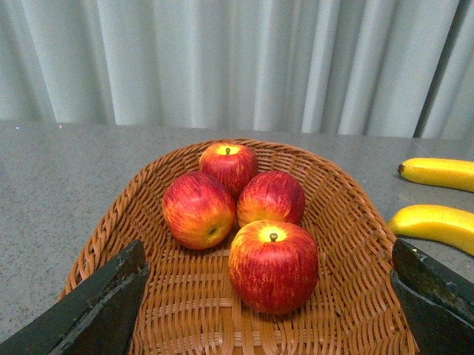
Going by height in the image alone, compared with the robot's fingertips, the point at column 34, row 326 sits lower.
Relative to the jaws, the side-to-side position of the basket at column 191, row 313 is 1.8 inches left.
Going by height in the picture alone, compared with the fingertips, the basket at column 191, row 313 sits lower.
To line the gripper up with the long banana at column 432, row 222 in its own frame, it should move 8.1 inches right and 5.3 inches down.
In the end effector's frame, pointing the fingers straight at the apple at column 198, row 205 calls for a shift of 1.7 inches left and 3.3 inches down.
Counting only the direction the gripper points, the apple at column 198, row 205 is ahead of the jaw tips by 5.5 inches.
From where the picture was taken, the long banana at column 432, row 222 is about 12.7 inches away.
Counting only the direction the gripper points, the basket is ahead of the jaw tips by 2.8 inches.
